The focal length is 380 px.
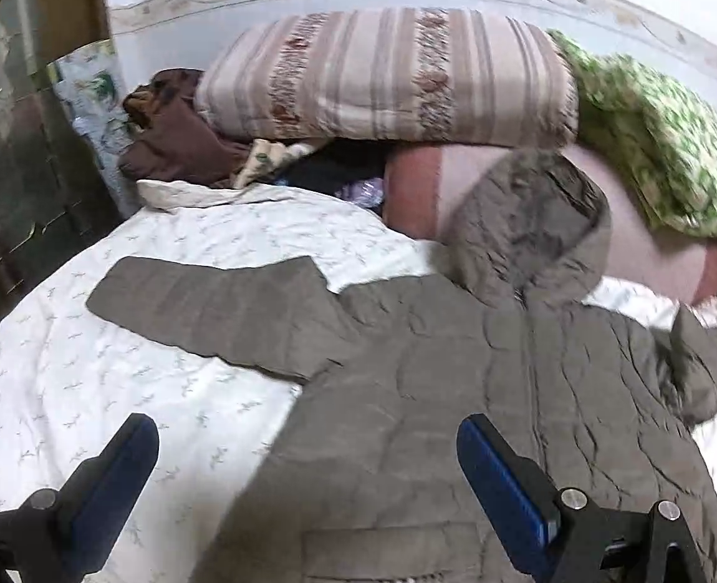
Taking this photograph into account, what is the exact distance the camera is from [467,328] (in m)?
0.470

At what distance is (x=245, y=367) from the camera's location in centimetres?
42.8

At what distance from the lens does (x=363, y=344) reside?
432 mm

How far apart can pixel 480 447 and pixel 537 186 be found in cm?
60.3

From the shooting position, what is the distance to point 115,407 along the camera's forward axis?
35.5 centimetres

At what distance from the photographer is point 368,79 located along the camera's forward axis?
0.626 m

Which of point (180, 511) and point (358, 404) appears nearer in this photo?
point (180, 511)

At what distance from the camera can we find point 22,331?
407mm

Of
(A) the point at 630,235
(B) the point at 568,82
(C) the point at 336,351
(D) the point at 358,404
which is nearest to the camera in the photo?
(D) the point at 358,404

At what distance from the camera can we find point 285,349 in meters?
0.399

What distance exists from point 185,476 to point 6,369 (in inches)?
13.31

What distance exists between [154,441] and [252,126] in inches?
29.29

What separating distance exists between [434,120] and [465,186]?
0.433 feet

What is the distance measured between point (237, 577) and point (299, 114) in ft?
2.367

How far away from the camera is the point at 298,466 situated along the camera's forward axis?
0.303 meters

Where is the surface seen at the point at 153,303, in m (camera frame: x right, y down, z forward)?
(-0.288, 0.014, 0.485)

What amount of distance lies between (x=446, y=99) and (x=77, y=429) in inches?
28.92

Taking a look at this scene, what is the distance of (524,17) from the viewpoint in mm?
661

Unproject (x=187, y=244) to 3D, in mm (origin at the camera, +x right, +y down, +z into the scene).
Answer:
(-306, -88, 640)

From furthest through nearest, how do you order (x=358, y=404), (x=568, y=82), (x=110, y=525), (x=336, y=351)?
(x=568, y=82) → (x=336, y=351) → (x=358, y=404) → (x=110, y=525)

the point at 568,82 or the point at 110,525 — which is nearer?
the point at 110,525

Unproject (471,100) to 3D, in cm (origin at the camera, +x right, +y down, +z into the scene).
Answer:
(20.5, -33.2, 59.3)

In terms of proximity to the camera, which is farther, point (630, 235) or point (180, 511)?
point (630, 235)
